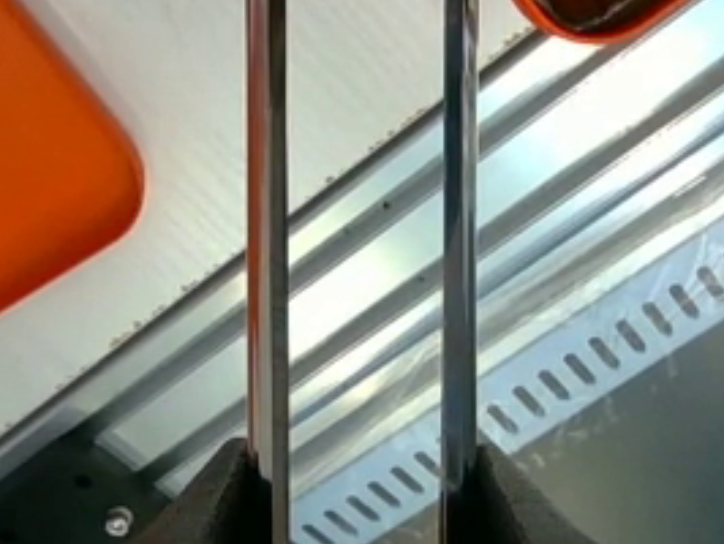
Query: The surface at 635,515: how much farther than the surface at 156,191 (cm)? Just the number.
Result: 9.5
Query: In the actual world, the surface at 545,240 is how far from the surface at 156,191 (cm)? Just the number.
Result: 12.7
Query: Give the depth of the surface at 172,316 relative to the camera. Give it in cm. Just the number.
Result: 35.7
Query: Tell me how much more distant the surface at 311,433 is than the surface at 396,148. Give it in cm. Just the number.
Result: 5.8
